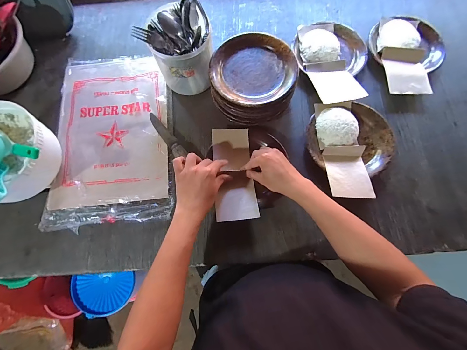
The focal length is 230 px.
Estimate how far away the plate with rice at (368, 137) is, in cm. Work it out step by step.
Opposite edges: (305, 138), (395, 139)
Actual size ≈ 20.0 cm
Size in pixels = √((395 - 305)² + (139 - 138)²) = 90 px
Distance = focal length · actual size / size in pixels = 230 · 20.0 / 90 = 51.1 cm
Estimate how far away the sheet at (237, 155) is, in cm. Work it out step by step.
Opposite edges: (231, 129), (238, 220)
Actual size ≈ 20.2 cm
Size in pixels = √((238 - 231)² + (220 - 129)²) = 91 px
Distance = focal length · actual size / size in pixels = 230 · 20.2 / 91 = 51.1 cm
